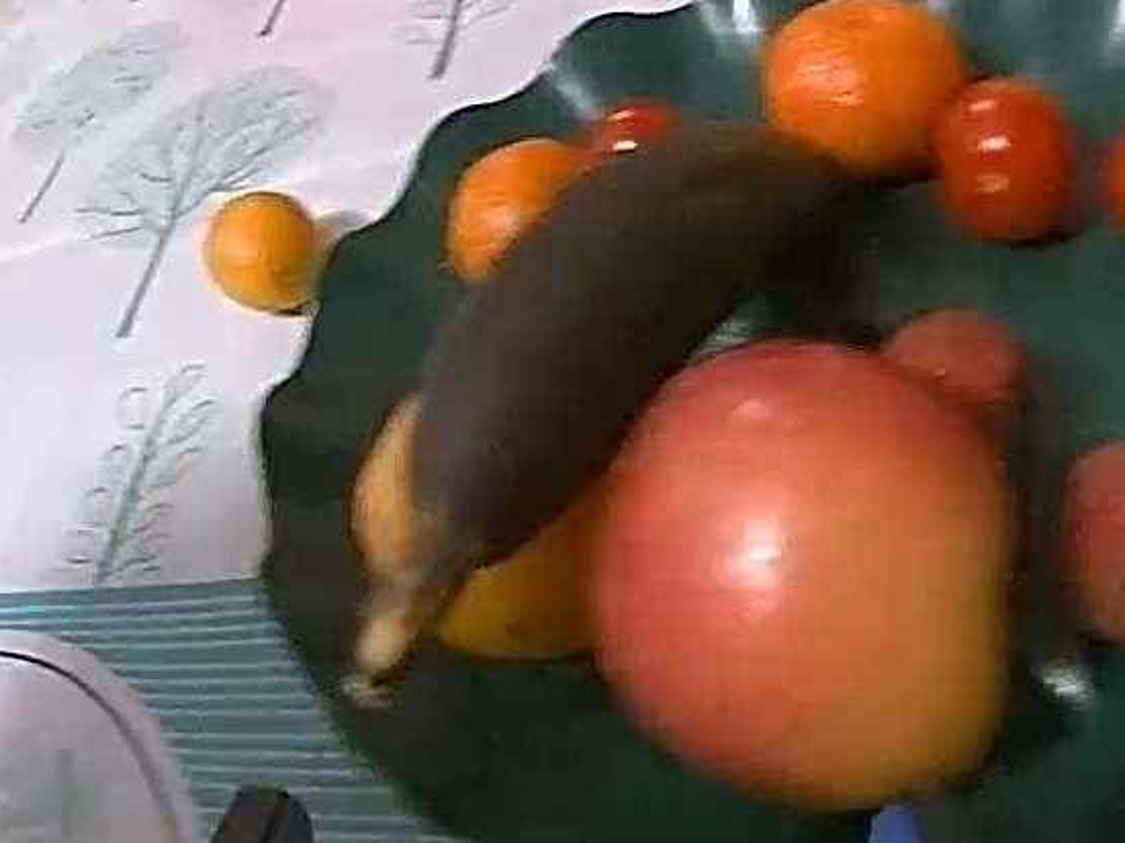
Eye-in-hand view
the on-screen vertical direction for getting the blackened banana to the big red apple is down
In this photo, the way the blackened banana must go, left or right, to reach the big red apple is right.
